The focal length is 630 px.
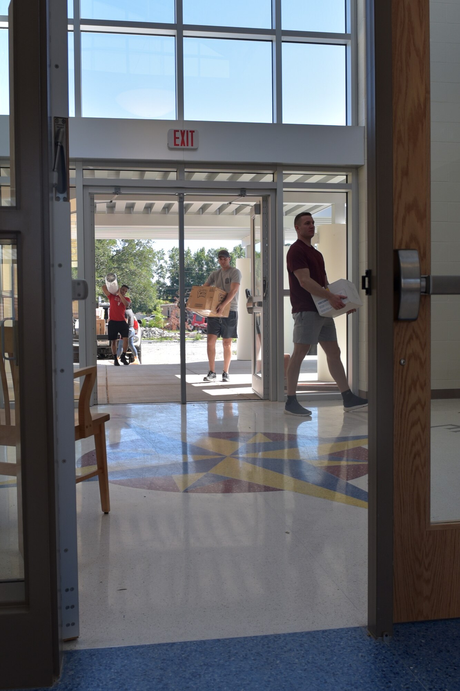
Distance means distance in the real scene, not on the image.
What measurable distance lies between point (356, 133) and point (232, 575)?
5219mm

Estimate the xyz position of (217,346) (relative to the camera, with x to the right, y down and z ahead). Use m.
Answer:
(-0.27, 0.03, 13.91)

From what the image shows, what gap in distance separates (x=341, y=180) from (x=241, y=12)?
6.36 ft

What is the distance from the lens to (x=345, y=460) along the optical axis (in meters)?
3.67

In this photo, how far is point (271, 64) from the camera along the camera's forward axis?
6.36 metres

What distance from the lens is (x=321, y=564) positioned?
85.1 inches

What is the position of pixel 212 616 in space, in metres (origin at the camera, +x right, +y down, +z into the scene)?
(-0.05, 0.78, 1.80)

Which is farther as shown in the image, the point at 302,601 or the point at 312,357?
the point at 312,357

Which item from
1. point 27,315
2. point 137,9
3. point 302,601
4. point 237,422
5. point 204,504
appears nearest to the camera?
point 27,315

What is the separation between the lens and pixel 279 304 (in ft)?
20.7

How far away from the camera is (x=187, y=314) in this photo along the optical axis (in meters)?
6.92

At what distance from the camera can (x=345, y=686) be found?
57.2 inches

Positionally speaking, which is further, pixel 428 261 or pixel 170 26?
pixel 170 26

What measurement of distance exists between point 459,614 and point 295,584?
19.8 inches

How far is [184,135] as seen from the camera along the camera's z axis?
5930 millimetres

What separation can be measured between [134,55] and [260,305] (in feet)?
9.01

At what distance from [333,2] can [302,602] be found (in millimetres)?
6317

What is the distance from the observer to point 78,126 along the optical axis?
5.74 metres

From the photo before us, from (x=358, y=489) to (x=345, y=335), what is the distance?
12.2ft

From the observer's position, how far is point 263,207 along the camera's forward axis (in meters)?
6.32

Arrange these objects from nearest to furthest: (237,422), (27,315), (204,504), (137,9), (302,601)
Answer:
(27,315) < (302,601) < (204,504) < (237,422) < (137,9)

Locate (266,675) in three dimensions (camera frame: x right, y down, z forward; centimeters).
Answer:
(9, 79, 150)
